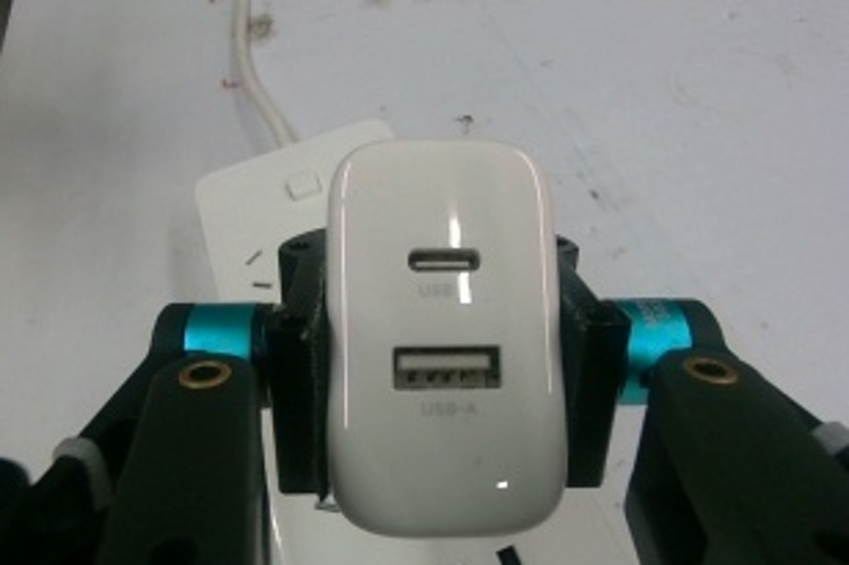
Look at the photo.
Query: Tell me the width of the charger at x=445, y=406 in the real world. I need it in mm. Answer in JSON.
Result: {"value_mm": 35}
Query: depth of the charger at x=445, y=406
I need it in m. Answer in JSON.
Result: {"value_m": 0.090}
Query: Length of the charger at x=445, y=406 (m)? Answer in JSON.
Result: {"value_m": 0.063}
